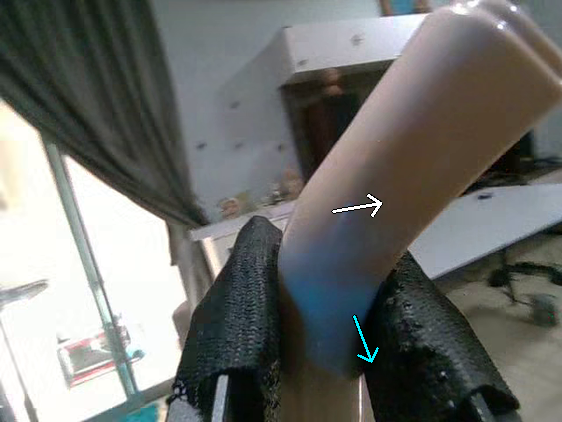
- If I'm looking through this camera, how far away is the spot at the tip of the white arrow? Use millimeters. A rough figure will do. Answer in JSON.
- {"answer_mm": 61}
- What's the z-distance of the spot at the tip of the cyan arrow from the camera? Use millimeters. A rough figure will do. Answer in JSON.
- {"answer_mm": 64}
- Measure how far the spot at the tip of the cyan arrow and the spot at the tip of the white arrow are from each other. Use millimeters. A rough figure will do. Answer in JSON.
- {"answer_mm": 29}
